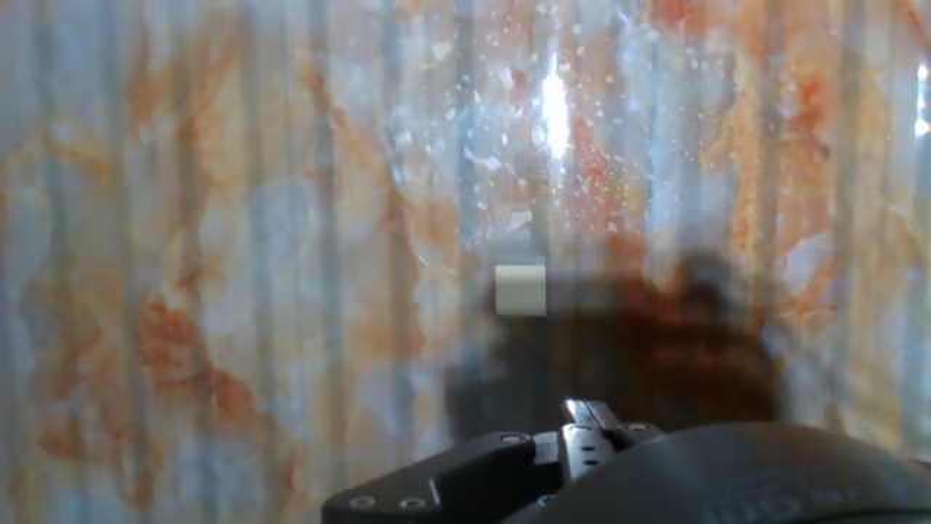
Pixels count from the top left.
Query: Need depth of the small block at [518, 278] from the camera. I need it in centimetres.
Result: 38.8 centimetres
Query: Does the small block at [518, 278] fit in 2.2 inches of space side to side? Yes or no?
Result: yes
